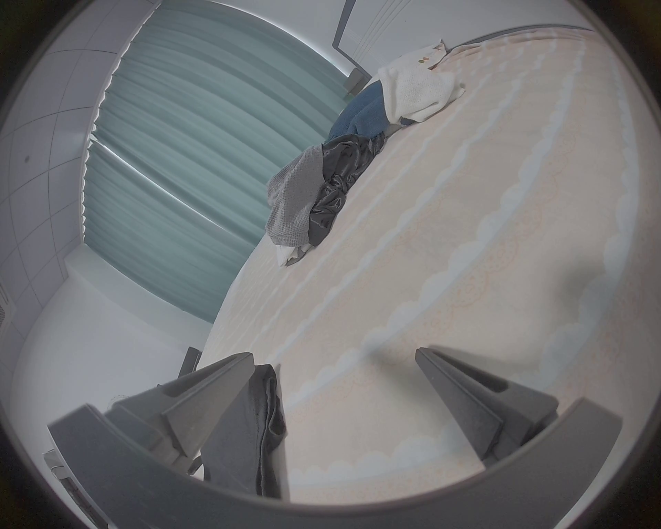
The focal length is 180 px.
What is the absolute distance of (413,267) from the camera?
129mm

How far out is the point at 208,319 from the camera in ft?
7.54

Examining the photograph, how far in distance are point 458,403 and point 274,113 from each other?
168.3cm

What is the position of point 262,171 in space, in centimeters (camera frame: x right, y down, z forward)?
(-57.0, -78.6, 134.9)

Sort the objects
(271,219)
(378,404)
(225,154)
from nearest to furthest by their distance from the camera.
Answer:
1. (378,404)
2. (271,219)
3. (225,154)

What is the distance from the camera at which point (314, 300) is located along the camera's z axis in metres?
0.22

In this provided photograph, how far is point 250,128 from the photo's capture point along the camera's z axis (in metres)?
1.13

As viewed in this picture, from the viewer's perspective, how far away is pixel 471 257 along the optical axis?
0.10 meters

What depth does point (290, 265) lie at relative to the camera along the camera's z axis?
370 millimetres

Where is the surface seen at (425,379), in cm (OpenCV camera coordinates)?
(5.3, 6.3, 8.1)

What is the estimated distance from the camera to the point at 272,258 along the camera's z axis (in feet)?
1.87

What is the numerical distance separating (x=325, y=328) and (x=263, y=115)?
1.61m

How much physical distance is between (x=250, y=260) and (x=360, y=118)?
113.0 centimetres

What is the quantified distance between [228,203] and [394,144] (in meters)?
1.61

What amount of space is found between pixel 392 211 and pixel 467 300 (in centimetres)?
12.7

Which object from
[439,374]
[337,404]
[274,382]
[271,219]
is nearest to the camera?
[439,374]

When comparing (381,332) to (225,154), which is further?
(225,154)

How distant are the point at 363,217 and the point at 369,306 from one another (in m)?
0.13

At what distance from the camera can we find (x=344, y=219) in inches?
10.80

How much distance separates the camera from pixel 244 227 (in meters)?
1.61

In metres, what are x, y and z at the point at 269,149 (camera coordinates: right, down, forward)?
(-0.493, -0.933, 1.256)

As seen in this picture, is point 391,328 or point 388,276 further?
point 388,276

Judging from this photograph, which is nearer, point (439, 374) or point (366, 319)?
point (439, 374)
